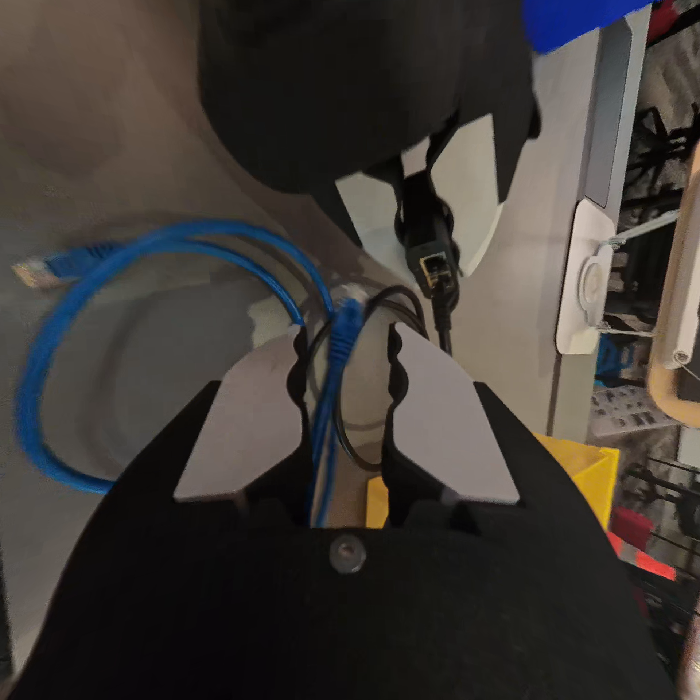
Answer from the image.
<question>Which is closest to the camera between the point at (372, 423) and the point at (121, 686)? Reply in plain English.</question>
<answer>Depth-wise, of the point at (372, 423) and the point at (121, 686), the nearer is the point at (121, 686).</answer>
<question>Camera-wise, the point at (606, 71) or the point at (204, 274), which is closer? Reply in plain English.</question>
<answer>Looking at the point at (606, 71) and the point at (204, 274), the camera sits closer to the point at (204, 274).</answer>
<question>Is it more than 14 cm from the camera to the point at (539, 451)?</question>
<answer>no</answer>
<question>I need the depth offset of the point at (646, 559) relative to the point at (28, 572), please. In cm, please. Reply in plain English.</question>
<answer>The offset in depth of the point at (646, 559) relative to the point at (28, 572) is 117.6 cm.</answer>
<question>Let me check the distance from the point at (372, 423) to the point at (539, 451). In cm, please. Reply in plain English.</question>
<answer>In the real scene, the point at (372, 423) and the point at (539, 451) are separated by 19.5 cm, point to point.</answer>
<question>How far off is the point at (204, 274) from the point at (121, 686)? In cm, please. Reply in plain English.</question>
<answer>Between the point at (121, 686) and the point at (204, 274), the distance is 17.0 cm.</answer>
